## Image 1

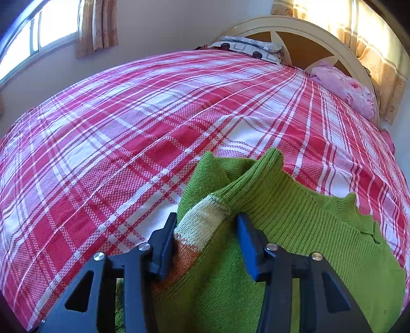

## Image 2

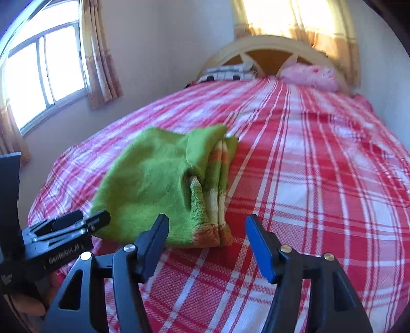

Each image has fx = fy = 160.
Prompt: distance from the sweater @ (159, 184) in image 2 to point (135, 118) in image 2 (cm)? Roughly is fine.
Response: About 66cm.

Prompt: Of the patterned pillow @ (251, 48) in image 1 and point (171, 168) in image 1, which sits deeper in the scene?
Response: The patterned pillow @ (251, 48) in image 1.

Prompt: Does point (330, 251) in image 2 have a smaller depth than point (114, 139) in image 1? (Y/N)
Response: Y.

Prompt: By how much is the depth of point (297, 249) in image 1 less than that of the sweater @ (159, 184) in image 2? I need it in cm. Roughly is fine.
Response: 10cm.

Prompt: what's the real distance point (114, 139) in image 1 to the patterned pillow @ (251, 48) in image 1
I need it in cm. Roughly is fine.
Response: About 130cm.

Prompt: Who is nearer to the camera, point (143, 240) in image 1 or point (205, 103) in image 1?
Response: Point (143, 240) in image 1.

